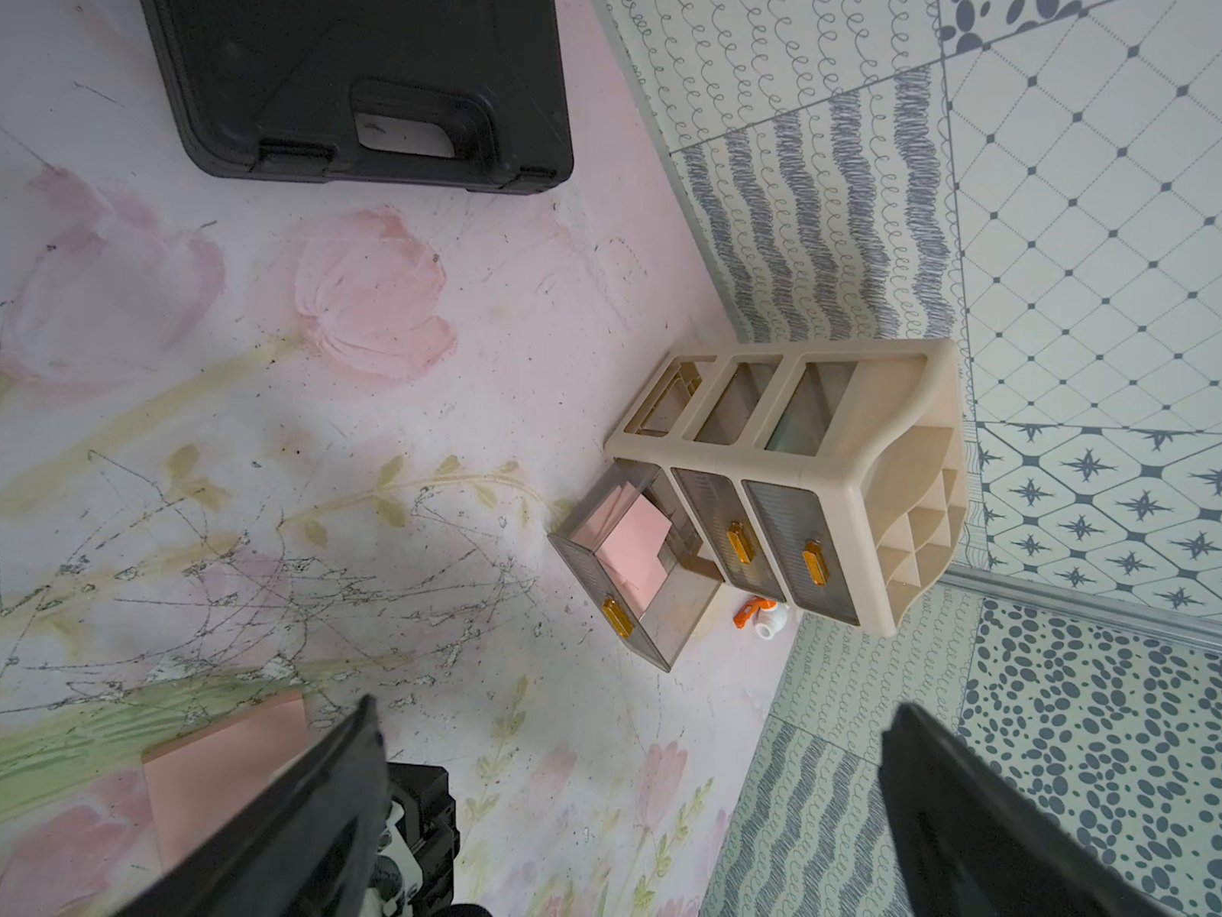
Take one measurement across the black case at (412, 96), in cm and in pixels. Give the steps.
Real size ≈ 22.7 cm
Endpoints: (169, 96), (564, 96)
Apparent size = 564 - 169 = 395 px
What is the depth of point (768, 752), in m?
0.929
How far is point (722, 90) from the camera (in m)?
0.510
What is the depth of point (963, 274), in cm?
52.8
